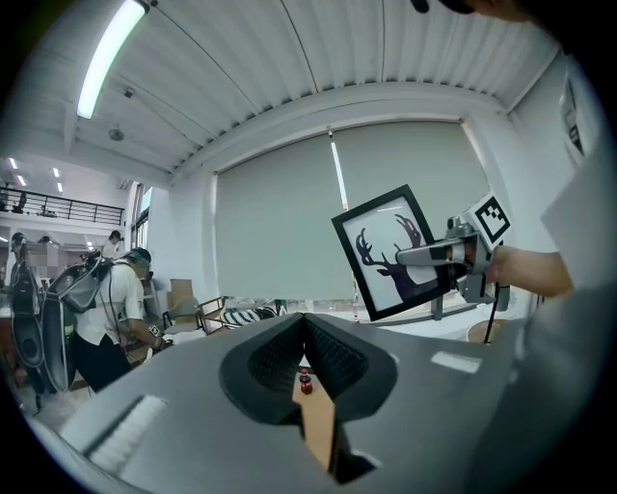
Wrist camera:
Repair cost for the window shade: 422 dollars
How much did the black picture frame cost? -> The photo can't show that.
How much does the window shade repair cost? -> 422 dollars
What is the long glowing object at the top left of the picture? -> A ceiling light
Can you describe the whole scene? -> This is a wide, fisheye view of a bright indoor room, with a dark gripper at the bottom center. A hand on the right holds a second gripper device near a framed picture, in front of large windows covered by pale shades. On the left, a person in a white shirt is bending forward, with chairs and railings farther back.
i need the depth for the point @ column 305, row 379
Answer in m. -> 0.59 meters or so.
